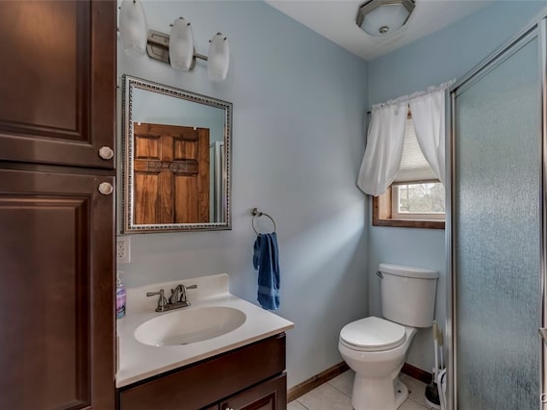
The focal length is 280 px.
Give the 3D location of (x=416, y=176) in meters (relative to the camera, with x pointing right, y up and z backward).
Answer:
(1.10, 0.22, -2.19)

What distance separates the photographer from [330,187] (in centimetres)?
212

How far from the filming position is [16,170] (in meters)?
0.62

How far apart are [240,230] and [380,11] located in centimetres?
147

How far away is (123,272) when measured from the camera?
1.26m

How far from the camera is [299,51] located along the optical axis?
1.92 m

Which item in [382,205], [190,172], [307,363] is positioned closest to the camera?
[190,172]

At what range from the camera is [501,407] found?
1062mm

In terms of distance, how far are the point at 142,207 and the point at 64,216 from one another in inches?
25.4

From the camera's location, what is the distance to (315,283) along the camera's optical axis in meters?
2.01

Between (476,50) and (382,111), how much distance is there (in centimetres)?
66

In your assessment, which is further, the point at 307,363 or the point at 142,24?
the point at 307,363

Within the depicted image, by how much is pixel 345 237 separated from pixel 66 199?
188cm

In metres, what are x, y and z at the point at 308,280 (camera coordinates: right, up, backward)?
(0.24, -0.52, -1.97)

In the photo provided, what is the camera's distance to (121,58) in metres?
1.25

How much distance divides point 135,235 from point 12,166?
0.72 metres

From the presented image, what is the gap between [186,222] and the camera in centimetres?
144

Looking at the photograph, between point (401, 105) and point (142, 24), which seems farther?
point (401, 105)

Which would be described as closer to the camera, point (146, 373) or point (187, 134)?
point (146, 373)

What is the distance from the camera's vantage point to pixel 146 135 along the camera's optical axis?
1327 millimetres

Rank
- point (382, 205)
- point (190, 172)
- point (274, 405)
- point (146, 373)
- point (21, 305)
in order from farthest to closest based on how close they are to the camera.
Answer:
point (382, 205)
point (190, 172)
point (274, 405)
point (146, 373)
point (21, 305)

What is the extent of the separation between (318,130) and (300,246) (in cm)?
84

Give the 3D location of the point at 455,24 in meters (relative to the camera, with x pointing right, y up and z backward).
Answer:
(1.24, 1.23, -1.95)
